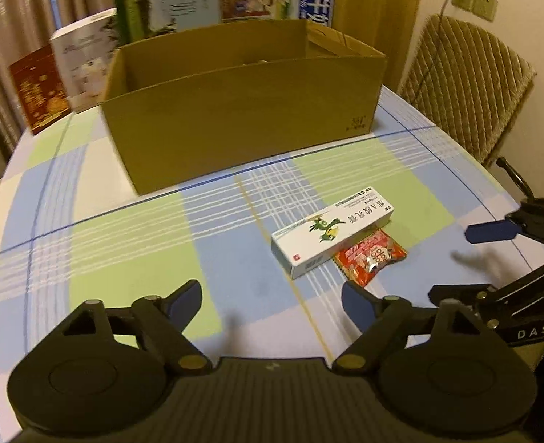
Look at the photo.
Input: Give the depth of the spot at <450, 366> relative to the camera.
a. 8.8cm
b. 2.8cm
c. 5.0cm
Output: c
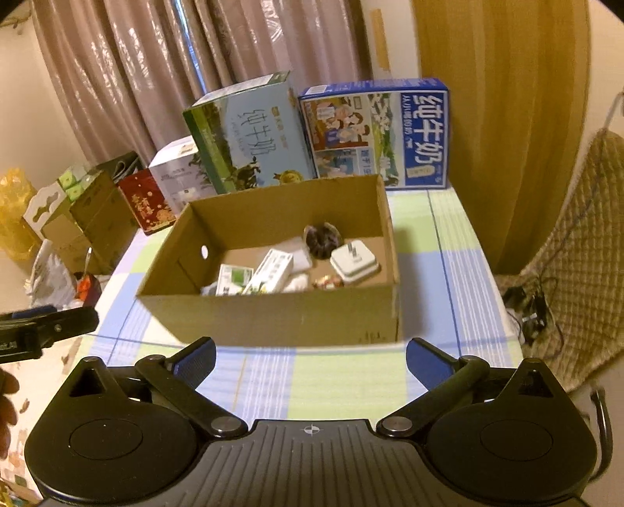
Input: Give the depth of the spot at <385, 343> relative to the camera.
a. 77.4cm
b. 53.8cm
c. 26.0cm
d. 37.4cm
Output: d
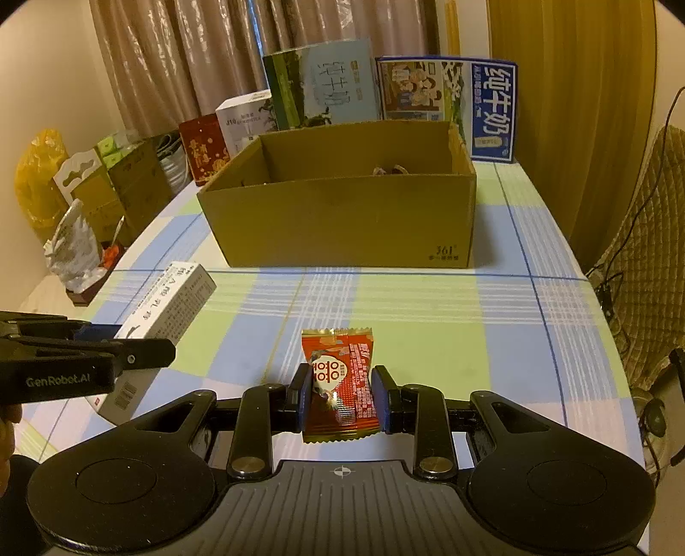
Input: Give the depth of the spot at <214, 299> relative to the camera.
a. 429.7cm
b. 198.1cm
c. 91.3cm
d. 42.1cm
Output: d
